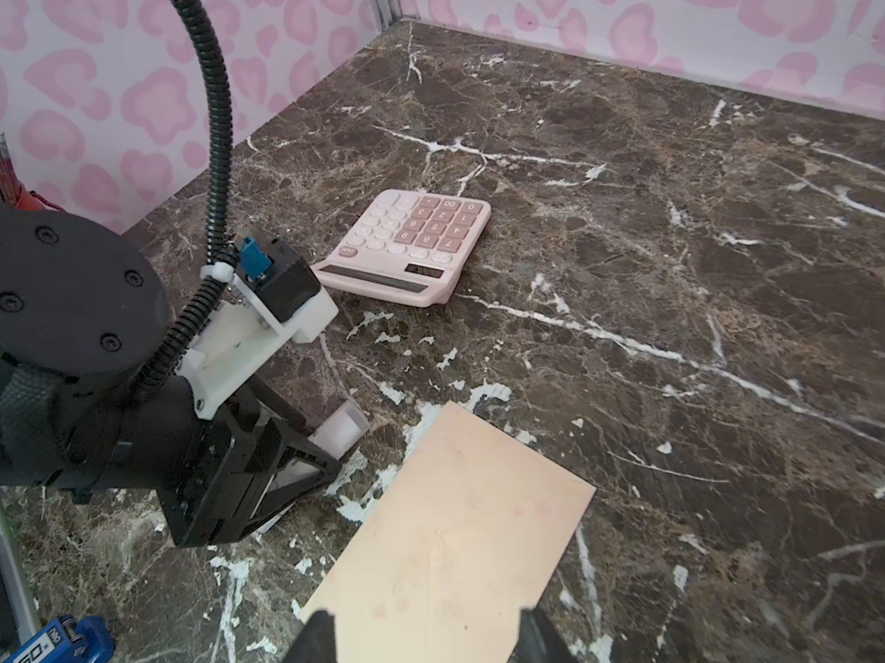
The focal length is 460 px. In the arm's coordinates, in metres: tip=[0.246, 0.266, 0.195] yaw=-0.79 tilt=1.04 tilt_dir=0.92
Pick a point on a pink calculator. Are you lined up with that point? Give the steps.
Pink calculator: pixel (396, 260)
Spot straight below the gripper: (501, 621)
Gap right in the image ≈ -0.062 m
Gap up in the image ≈ 0.247 m
Image right, in the arm's axes = (cos(yaw), sin(yaw)) = (cos(-0.79), sin(-0.79)) = (0.704, -0.710)
Image up, in the arm's axes = (-sin(yaw), cos(yaw)) = (0.710, 0.704)
Move = gap right · image right + gap up · image up = -0.062 · (0.704, -0.710) + 0.247 · (0.710, 0.704) = (0.132, 0.218) m
New position = tip + move = (0.246, 0.266) + (0.132, 0.218) = (0.378, 0.484) m
Length of the move = √(0.132² + 0.218²) = 0.255 m
Lined up (within 0.02 m)? 0.255 ≥ 0.02, so no
